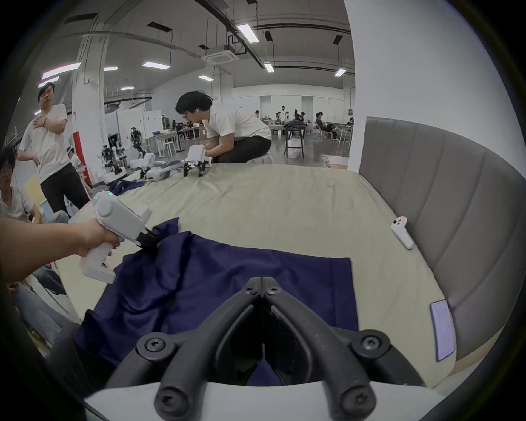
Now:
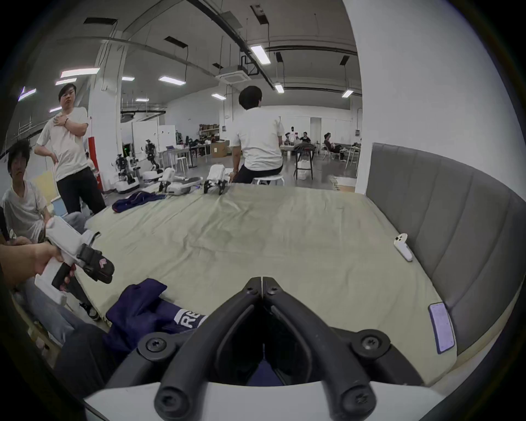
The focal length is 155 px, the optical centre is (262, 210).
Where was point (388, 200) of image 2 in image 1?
[384, 178]
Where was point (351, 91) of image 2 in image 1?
[344, 70]
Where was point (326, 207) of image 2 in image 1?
[315, 184]
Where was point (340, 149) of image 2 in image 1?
[332, 128]
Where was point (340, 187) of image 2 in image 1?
[332, 165]
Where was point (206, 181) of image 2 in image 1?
[186, 163]
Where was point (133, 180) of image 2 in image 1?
[120, 170]
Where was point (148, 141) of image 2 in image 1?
[133, 129]
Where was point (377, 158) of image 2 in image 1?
[372, 133]
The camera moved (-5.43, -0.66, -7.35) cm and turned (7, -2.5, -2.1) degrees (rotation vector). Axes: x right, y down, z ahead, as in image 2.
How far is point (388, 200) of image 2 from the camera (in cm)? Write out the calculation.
Match in image 1: (384, 178)
Lens distortion: too large to triangulate
Estimated depth ≈ 64.4 cm
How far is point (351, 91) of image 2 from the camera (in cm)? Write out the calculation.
Match in image 1: (344, 70)
Lens distortion: too large to triangulate
Estimated depth ≈ 507.0 cm
